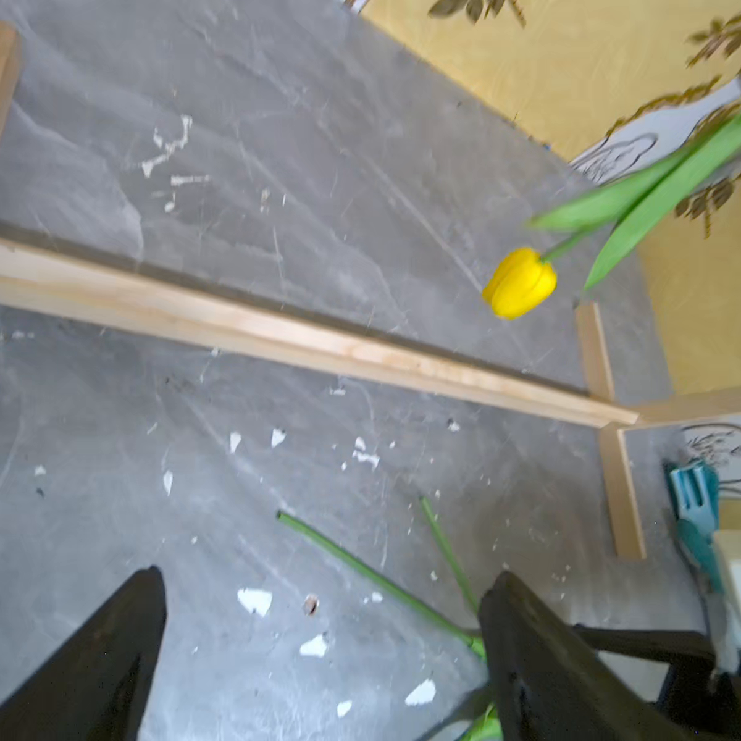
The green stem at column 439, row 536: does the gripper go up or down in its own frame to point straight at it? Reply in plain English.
Move the gripper down.
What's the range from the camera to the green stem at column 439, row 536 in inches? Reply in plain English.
Roughly 12.5 inches from the viewpoint.
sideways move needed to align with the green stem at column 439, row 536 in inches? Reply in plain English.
Estimate: 3.7 inches to the right.
